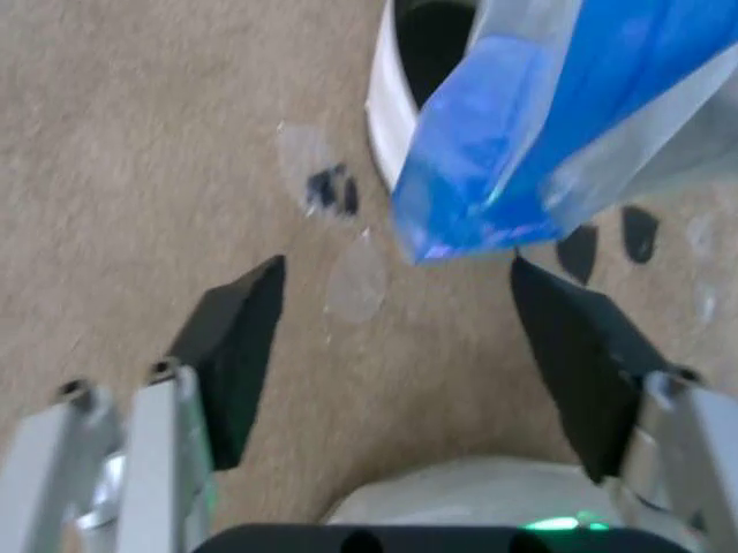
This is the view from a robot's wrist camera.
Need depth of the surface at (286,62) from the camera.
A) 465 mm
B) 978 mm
A

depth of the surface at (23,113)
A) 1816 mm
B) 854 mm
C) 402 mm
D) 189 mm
C

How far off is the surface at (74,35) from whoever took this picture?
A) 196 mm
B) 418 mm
B

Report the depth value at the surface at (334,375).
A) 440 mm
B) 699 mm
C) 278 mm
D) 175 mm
A

